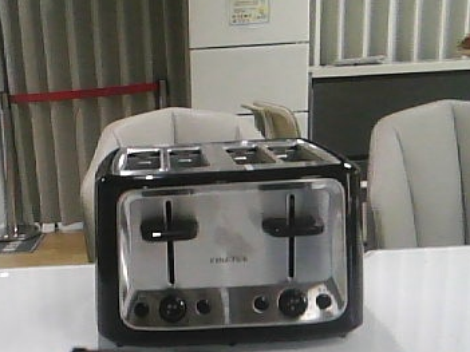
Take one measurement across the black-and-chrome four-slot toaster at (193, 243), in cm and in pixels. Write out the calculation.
Real span ≈ 25.0 cm
Endpoints: (97, 247), (361, 237)
Apparent span = √((361 − 97)² + (247 − 237)²) = 264 px
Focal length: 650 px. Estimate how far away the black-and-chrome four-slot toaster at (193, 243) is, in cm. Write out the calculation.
Depth = focal length × real span / apparent span = 650 × 25.0 / 264 = 61.6 cm
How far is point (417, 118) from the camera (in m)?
1.37
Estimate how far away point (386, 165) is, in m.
1.31
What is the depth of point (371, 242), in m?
1.30
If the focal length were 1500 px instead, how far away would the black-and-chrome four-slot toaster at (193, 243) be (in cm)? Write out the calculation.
Depth = focal length × real span / apparent span = 1500 × 25.0 / 264 = 142.0 cm
